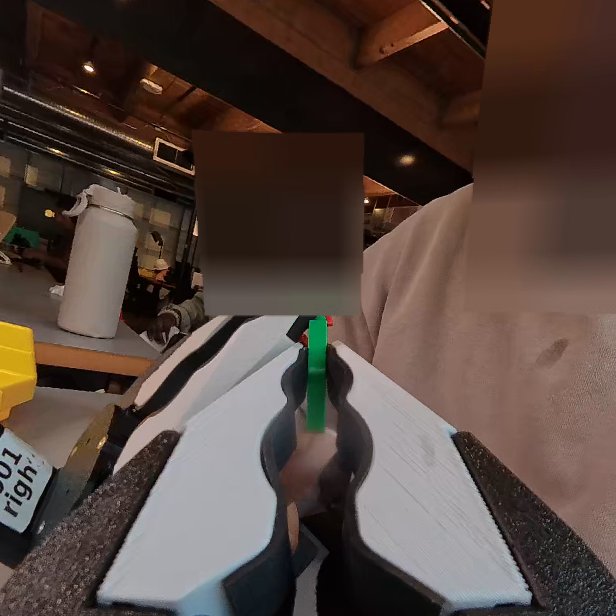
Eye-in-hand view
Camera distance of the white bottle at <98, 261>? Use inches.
The estimated depth of the white bottle at <98, 261> from the camera is 29.8 inches.
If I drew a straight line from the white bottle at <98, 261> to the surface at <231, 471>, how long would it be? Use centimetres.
Measured point to point, the white bottle at <98, 261> and the surface at <231, 471> are 75.6 centimetres apart.
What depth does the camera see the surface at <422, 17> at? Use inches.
Measured from the camera, the surface at <422, 17> is 152.7 inches away.
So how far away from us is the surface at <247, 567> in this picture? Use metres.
The z-distance from the camera to the surface at <247, 567> is 0.061 metres.
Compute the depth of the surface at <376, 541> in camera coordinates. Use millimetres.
The surface at <376, 541> is at a depth of 66 millimetres.
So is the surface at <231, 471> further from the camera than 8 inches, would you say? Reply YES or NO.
NO
